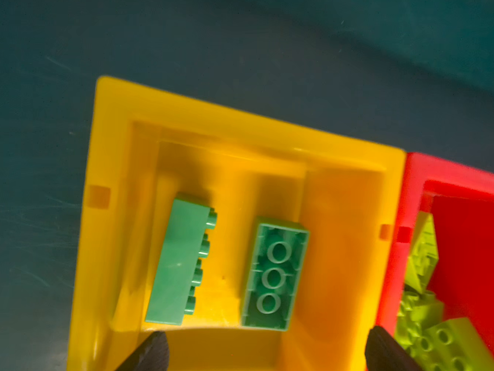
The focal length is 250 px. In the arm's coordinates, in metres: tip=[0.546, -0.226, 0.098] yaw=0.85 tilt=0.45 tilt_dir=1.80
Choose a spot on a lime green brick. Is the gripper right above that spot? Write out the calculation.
Lime green brick: pixel (421, 263)
Where the gripper would land: (230, 256)
Error right in the picture ≈ 0.126 m
Error up in the picture ≈ -0.004 m
Picture right, in the arm's axes = (cos(yaw), sin(yaw)) = (cos(0.85), sin(0.85)) = (0.660, 0.751)
Picture up, in the arm's axes = (-sin(yaw), cos(yaw)) = (-0.751, 0.660)
Move = error right × picture right + error up × picture up = 0.126 × (0.660, 0.751) + (-0.004) × (-0.751, 0.660) = (0.086, 0.092) m
Goal = tip + move = (0.546, -0.226) + (0.086, 0.092) = (0.632, -0.134) m
Distance to move = √(0.086² + 0.092²) = 0.126 m
Lined up (within 0.02 m)? 0.126 ≥ 0.02, so no
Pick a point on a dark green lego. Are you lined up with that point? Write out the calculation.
Dark green lego: pixel (193, 217)
Where the gripper would land: (230, 256)
Error right in the picture ≈ -0.024 m
Error up in the picture ≈ 0.033 m
Picture right, in the arm's axes = (cos(yaw), sin(yaw)) = (cos(0.85), sin(0.85)) = (0.660, 0.751)
Picture up, in the arm's axes = (-sin(yaw), cos(yaw)) = (-0.751, 0.660)
Move = error right × picture right + error up × picture up = -0.024 × (0.660, 0.751) + 0.033 × (-0.751, 0.660) = (-0.041, 0.004) m
Goal = tip + move = (0.546, -0.226) + (-0.041, 0.004) = (0.505, -0.222) m
Distance to move = √((-0.041)² + 0.004²) = 0.041 m
Lined up (within 0.02 m)? 0.041 ≥ 0.02, so no
